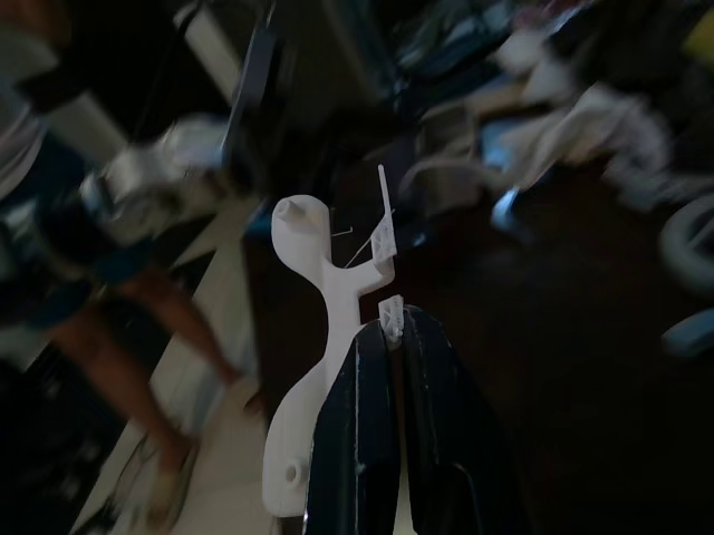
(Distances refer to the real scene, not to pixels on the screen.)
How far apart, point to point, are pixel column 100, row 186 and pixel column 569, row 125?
30.4 cm
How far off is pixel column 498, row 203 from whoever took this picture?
31.6 cm
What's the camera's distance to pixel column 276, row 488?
10.4 cm
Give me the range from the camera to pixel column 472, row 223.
31.2 cm
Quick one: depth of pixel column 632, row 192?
25.1 cm
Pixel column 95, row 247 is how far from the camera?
32.7 cm
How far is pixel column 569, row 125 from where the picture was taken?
27.1 cm
